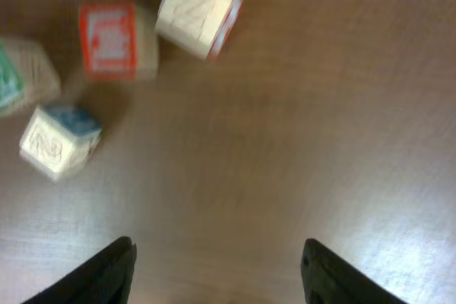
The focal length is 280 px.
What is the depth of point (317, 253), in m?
0.08
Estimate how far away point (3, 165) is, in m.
0.21
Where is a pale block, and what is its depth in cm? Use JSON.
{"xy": [62, 135], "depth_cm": 16.1}
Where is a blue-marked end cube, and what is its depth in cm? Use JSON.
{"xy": [71, 116], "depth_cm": 17.2}
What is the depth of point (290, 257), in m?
0.19
